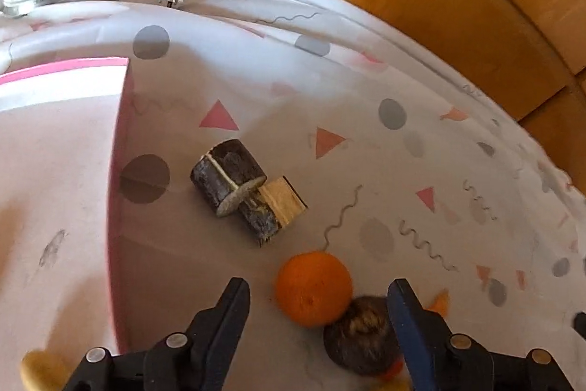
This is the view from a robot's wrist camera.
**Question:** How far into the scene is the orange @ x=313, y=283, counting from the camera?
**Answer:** about 0.136 meters

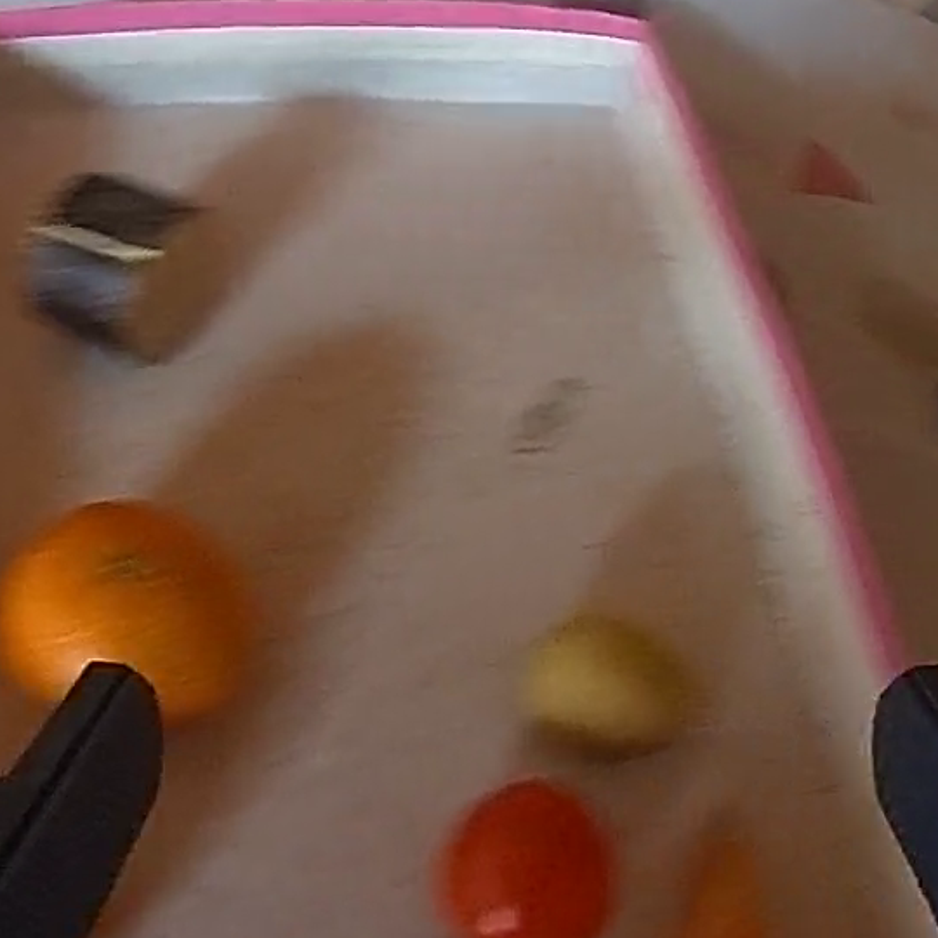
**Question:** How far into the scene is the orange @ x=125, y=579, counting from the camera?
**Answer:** about 0.159 meters

